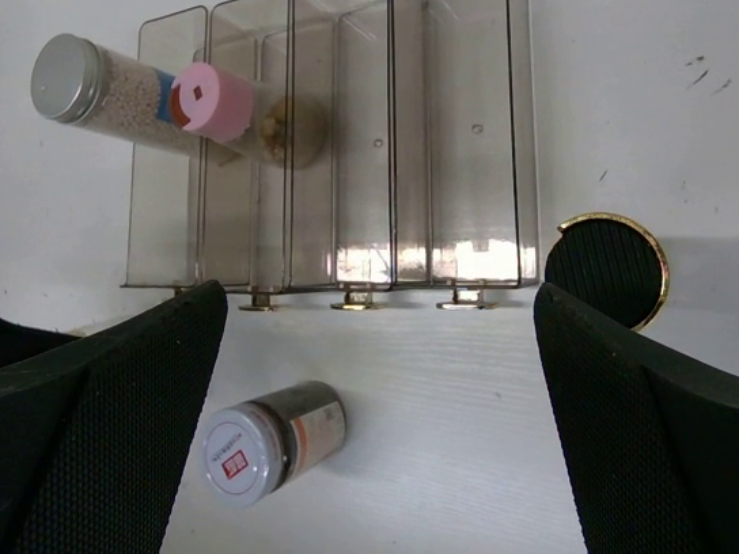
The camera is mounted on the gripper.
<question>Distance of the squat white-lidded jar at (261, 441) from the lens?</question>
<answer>0.327 m.</answer>
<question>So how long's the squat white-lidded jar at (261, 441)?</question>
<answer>0.101 m.</answer>
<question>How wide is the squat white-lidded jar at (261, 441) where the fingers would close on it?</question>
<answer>0.055 m.</answer>
